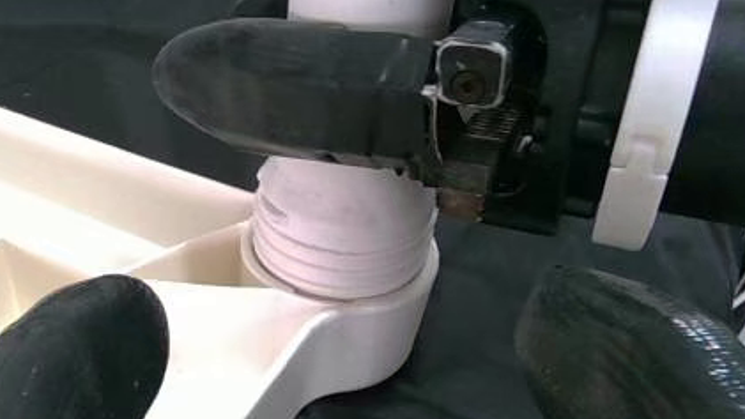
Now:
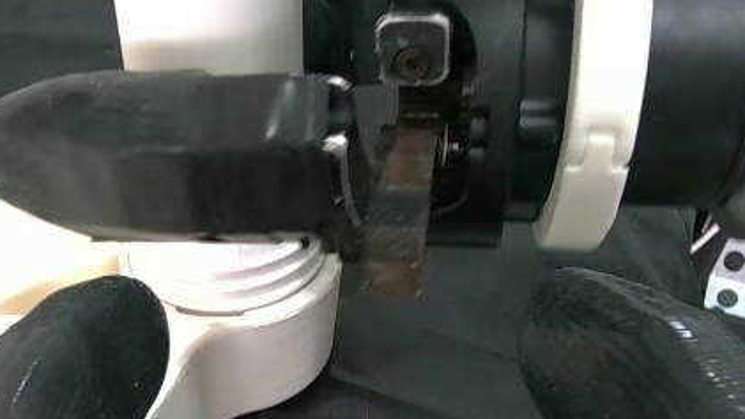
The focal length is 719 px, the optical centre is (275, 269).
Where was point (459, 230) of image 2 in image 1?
moved
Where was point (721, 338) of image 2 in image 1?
on the gripper
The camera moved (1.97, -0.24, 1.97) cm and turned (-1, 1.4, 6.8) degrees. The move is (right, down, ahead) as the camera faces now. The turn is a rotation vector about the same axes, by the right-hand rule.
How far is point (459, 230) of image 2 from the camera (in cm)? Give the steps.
Match in image 1: it moved, so can't triangulate
Depth by eye ≈ 12.7 cm
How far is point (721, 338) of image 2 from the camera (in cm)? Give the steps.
Match in image 1: it moves with the camera, so can't triangulate
Depth by eye ≈ 7.0 cm
